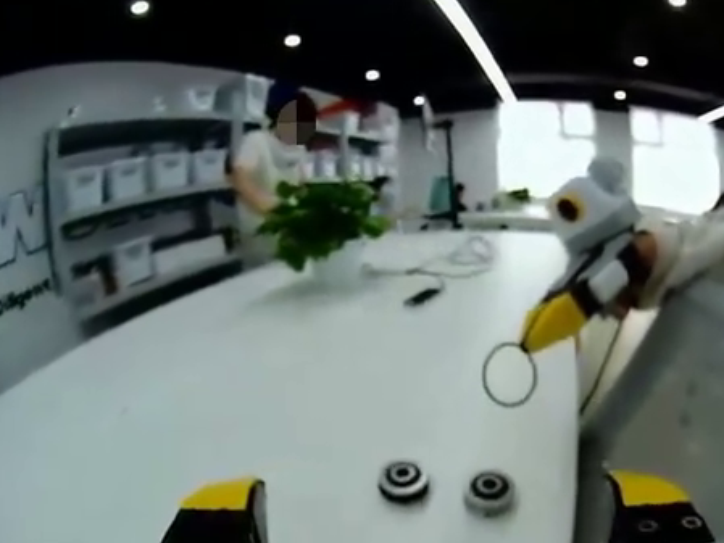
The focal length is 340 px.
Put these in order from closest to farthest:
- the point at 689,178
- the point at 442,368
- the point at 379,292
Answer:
the point at 442,368 < the point at 379,292 < the point at 689,178

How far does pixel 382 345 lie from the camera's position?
0.554 m

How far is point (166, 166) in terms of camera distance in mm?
1969

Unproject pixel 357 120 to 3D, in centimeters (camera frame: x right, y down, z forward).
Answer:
(-12.7, -186.4, 393.9)

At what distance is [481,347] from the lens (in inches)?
19.73

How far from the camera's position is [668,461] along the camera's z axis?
0.146m

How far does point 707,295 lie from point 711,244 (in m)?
0.049

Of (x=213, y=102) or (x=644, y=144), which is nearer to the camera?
(x=213, y=102)

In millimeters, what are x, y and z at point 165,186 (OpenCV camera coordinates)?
(-1343, -611, 1999)

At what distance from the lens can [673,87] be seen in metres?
2.629

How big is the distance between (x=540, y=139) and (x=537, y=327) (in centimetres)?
552.9

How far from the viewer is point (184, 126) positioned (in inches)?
86.84

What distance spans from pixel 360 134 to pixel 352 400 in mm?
4040

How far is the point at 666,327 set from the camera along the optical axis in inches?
8.55

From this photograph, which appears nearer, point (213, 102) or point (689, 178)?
point (213, 102)

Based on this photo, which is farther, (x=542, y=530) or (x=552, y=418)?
(x=552, y=418)

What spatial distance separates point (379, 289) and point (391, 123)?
15.149 feet

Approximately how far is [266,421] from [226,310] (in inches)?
22.70

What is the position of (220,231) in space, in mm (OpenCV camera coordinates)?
(-1339, -407, 3022)

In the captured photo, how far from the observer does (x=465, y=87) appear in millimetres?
4822

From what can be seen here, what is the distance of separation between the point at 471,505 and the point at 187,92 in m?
2.762

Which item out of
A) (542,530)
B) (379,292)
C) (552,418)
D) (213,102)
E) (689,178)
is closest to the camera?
(542,530)

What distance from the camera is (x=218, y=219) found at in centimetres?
301.0
